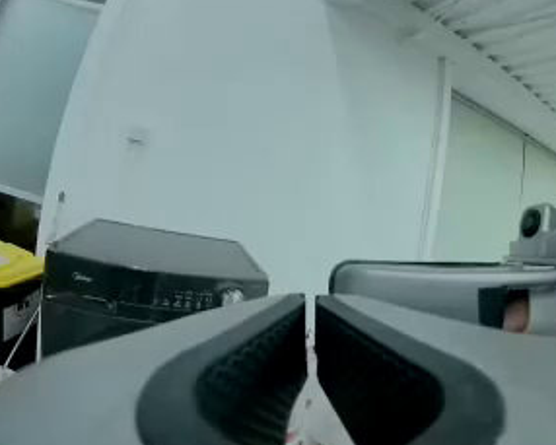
Out of the spot at pixel column 422, row 212 and the spot at pixel column 319, row 68, which is closer in?
Answer:
The spot at pixel column 319, row 68
Give an estimate of the distance between the spot at pixel column 319, row 68 and the spot at pixel column 531, row 160. In metres, please.
Answer:
About 3.10 meters
What is the distance between the spot at pixel column 327, row 191 and the spot at pixel column 504, row 88, measured point to point? In metres, please.
Answer:
About 2.09 meters
Which is at a greater distance from the camera, the spot at pixel column 531, row 160 or the spot at pixel column 327, row 191?
Answer:
The spot at pixel column 531, row 160
